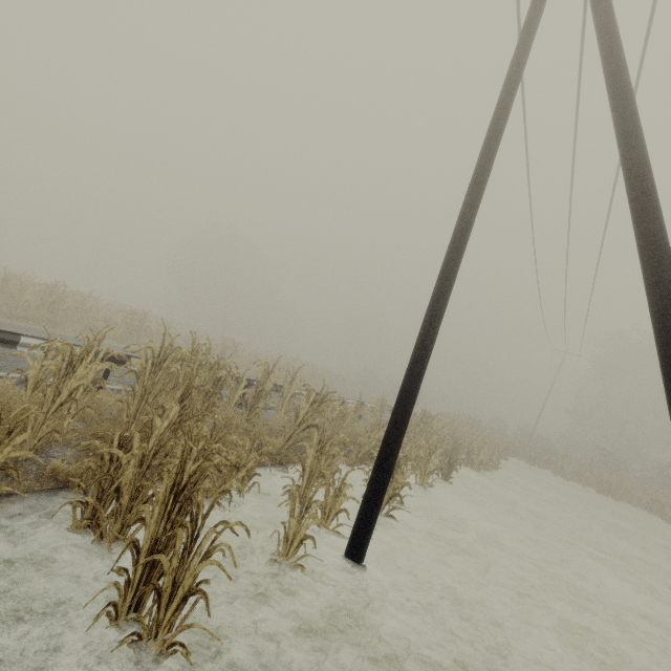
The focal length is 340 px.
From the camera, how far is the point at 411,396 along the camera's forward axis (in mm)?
4773

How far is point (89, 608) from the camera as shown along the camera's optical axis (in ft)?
10.1

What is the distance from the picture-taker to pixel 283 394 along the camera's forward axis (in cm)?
1005

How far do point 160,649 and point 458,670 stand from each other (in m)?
3.43

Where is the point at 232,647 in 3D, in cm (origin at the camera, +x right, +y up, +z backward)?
(-98, -297, -319)

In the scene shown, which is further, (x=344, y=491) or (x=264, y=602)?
(x=344, y=491)

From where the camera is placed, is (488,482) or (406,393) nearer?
(406,393)

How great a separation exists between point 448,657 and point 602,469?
2574 cm

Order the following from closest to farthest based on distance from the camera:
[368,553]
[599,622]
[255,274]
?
[368,553], [599,622], [255,274]

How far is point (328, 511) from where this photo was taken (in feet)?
17.5

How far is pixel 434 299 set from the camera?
491 cm

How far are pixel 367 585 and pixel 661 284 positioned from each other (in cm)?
526

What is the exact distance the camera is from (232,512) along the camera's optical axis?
5.56 metres

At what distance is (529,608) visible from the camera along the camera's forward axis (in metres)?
5.96

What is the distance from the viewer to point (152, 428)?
3.63 meters

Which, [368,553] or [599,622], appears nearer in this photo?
[368,553]

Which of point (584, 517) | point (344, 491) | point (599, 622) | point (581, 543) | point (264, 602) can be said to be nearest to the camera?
point (264, 602)

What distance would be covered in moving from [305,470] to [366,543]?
1663 mm

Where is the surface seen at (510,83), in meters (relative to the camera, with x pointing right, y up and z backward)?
(2.68, 3.87, -5.15)

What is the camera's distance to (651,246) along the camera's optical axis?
11.4ft

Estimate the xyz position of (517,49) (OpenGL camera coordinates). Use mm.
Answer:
(2838, 4457, -5234)
